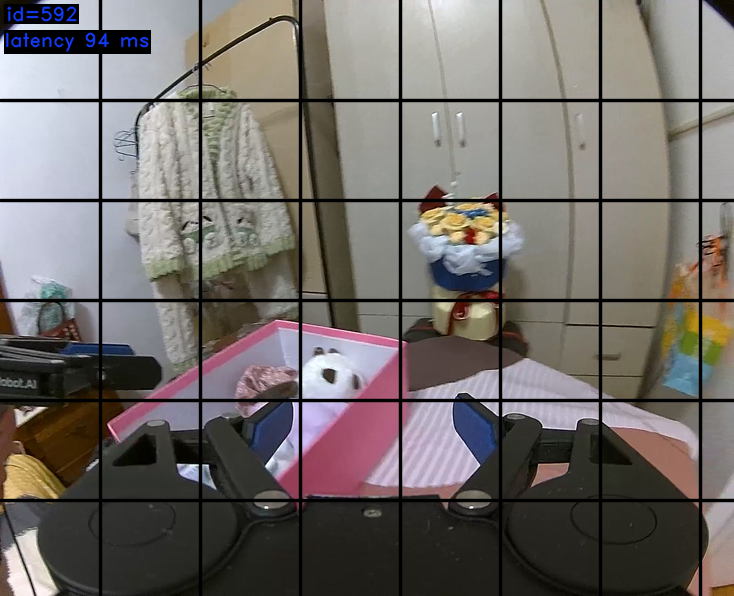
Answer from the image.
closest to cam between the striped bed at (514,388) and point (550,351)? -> The striped bed at (514,388).
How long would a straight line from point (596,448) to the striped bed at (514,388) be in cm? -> 41.1cm.
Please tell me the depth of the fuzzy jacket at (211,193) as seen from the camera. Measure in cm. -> 94.7cm.
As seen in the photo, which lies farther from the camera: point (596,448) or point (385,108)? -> Point (385,108).
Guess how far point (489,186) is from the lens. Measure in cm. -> 89.0cm.
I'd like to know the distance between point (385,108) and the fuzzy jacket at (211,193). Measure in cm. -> 60.0cm.
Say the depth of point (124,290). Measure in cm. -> 126.4cm.
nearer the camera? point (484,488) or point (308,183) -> Point (484,488).
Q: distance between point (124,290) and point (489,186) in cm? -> 153.6cm.
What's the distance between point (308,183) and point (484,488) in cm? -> 127.7cm.
